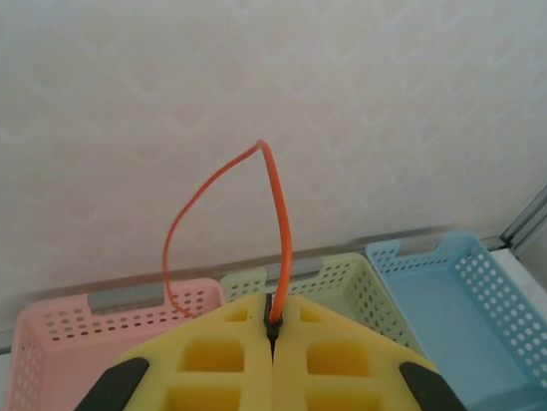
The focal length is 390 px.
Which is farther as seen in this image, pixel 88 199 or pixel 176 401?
pixel 88 199

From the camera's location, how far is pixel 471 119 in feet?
1.53

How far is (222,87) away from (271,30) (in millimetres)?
59

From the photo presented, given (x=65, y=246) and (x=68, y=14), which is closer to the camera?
(x=68, y=14)

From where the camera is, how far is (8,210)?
33.7 cm

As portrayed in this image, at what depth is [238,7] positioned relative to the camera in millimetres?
272

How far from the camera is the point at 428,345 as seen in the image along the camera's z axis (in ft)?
1.81

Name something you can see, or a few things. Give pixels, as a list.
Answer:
- thin red cable (285, 229)

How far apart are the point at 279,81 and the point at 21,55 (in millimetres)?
189

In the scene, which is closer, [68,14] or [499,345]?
[68,14]

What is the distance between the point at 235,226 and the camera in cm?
46.4

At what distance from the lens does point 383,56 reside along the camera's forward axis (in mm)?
348

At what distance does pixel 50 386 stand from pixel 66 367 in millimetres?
23

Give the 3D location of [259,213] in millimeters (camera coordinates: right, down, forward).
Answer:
(-17, 10, 461)

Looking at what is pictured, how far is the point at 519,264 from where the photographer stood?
2.352 ft

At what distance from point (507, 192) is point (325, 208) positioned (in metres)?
0.37

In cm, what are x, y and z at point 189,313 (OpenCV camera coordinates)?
(-10.2, 13.1, 47.2)

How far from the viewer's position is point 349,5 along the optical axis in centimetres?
29.9
